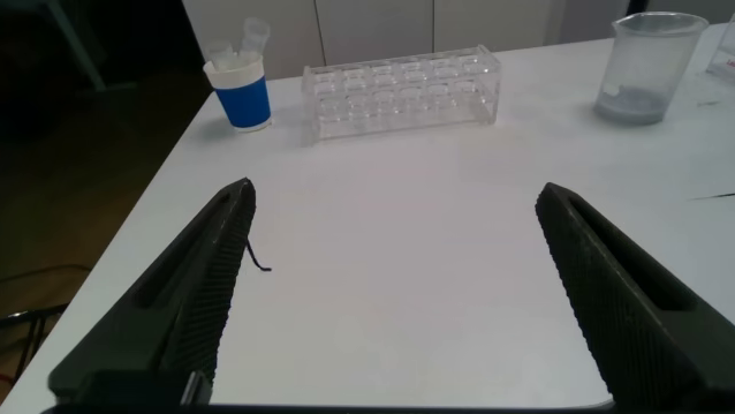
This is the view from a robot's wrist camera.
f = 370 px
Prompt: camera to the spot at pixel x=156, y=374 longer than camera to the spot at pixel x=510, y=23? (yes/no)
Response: No.

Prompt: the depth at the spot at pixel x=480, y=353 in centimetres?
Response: It's about 25.2 centimeters away.

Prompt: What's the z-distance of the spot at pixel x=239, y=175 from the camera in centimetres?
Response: Roughly 44.3 centimeters from the viewpoint.

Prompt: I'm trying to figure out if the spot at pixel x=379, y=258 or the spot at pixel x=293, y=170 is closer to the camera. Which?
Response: The spot at pixel x=379, y=258.

